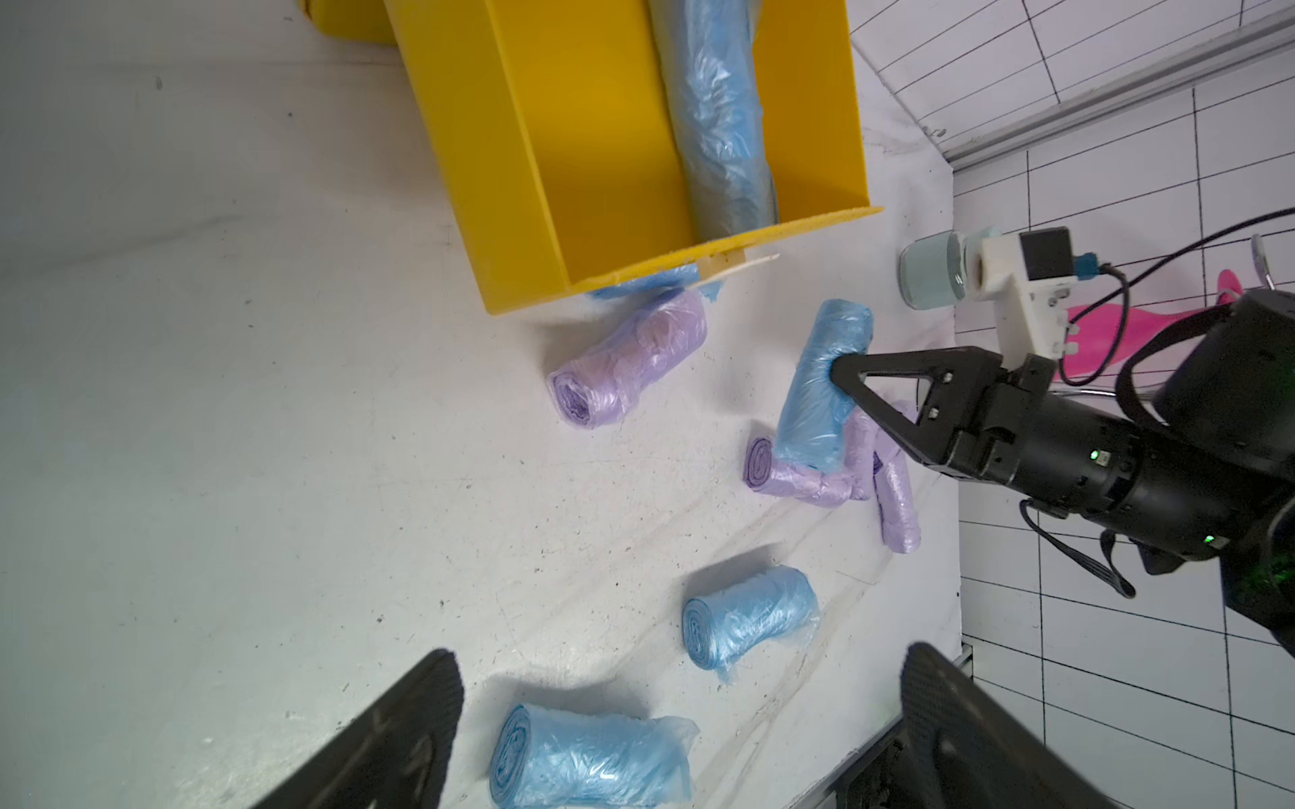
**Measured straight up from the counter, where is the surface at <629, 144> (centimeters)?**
It's 7.2 cm up.

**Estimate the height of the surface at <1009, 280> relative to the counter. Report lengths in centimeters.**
Its height is 16.0 cm.

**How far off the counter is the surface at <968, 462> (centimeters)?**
Its height is 14.9 cm.

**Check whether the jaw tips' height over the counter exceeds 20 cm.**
No

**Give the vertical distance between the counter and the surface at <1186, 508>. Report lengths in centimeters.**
It's 22.7 cm up.

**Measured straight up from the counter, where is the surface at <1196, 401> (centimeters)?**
It's 23.2 cm up.

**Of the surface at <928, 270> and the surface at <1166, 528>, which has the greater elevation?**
The surface at <1166, 528> is higher.

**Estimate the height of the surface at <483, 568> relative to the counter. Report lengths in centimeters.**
It's 0.0 cm up.

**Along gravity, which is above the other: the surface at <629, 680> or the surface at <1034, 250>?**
It's the surface at <1034, 250>.

